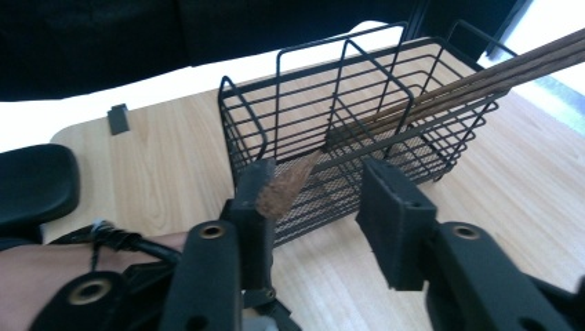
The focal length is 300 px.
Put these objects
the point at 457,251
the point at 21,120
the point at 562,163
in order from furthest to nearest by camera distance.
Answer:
the point at 21,120, the point at 562,163, the point at 457,251

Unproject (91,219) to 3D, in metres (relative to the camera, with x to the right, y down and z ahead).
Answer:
(-0.191, 0.053, 0.284)

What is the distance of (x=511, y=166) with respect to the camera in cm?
34.3

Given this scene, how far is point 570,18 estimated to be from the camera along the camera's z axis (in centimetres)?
133.1

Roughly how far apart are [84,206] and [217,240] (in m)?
0.296

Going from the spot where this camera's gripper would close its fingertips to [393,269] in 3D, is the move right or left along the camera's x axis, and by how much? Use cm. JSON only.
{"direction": "right", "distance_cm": 1.8}

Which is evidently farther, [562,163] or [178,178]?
[562,163]

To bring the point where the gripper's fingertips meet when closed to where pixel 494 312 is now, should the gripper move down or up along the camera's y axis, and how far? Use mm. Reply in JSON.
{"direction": "down", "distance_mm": 17}

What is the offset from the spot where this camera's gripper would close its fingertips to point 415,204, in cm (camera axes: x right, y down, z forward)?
(2.2, 0.3, -3.8)

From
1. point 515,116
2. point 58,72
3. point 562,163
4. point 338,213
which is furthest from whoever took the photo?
point 58,72

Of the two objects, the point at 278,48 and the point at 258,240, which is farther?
the point at 278,48

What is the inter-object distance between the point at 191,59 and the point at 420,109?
1095 millimetres

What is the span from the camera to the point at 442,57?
1.608 feet

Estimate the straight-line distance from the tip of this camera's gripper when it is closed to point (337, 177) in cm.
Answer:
18.1

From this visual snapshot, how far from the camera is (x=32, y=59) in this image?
35.46 inches

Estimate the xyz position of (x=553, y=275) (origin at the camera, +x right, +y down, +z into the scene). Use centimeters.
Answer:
(23.2, 9.8, 26.4)

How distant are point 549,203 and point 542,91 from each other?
4.902 ft

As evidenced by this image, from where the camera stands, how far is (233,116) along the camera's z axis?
0.384 metres

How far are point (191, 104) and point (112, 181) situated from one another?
14.1cm

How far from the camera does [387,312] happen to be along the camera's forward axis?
0.241 meters

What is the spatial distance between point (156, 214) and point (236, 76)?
1076 mm

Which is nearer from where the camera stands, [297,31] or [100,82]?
[100,82]

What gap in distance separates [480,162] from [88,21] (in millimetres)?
1100

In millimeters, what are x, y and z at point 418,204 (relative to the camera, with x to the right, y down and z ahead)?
(31, 10, 74)

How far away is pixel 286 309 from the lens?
0.212 meters

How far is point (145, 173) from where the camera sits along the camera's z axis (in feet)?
1.060

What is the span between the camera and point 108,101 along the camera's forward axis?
1.126m
